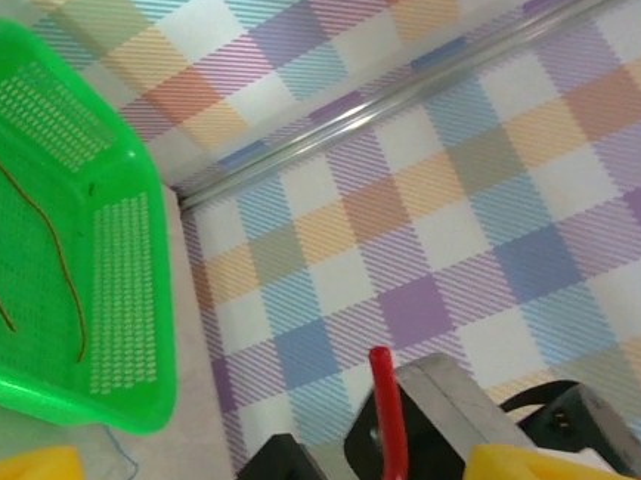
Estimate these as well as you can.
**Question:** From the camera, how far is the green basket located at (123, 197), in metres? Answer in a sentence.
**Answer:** The range from the camera to the green basket located at (123, 197) is 0.680 m.

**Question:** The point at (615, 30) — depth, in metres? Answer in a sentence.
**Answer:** Looking through the camera, the point at (615, 30) is about 0.873 m away.

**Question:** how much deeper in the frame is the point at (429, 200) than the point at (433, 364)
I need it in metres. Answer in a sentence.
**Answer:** The range offset of the point at (429, 200) beyond the point at (433, 364) is 0.731 m.

